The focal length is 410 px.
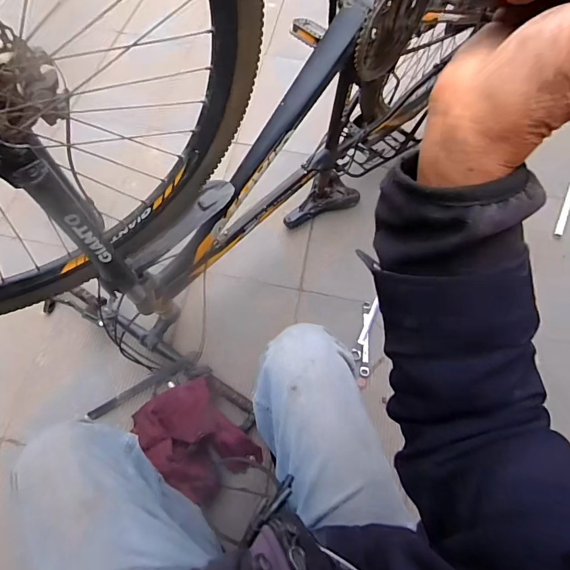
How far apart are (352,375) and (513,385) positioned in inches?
9.29

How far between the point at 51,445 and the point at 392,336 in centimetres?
43.2

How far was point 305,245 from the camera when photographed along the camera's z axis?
1.169 metres

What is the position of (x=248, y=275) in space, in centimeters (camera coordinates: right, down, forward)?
(-9.8, -2.6, 108.6)

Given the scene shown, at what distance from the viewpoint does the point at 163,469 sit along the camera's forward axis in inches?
32.19

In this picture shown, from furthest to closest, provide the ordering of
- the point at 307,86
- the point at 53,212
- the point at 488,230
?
the point at 307,86 > the point at 53,212 > the point at 488,230

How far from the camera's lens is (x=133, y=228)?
24.13 inches

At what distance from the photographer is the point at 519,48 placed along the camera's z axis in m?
0.181

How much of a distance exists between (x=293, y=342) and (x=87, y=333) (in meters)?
0.721

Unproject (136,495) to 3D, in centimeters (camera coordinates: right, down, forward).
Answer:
(-19.1, 27.0, 52.5)

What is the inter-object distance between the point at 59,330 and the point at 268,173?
0.757 m

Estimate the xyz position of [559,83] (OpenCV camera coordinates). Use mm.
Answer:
(119, -88, 179)

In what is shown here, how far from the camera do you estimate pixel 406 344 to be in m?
0.300

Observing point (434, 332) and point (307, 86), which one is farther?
point (307, 86)

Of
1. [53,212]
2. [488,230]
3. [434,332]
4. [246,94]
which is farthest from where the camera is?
[246,94]

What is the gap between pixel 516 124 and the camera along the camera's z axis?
0.192m

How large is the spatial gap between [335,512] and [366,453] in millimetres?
73

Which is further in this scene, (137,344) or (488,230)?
(137,344)

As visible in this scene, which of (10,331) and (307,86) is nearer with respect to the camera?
(307,86)

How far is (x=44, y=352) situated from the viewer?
37.35 inches

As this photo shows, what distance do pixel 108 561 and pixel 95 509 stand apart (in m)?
0.056

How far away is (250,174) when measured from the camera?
2.495ft

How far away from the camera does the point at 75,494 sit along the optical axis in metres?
0.473
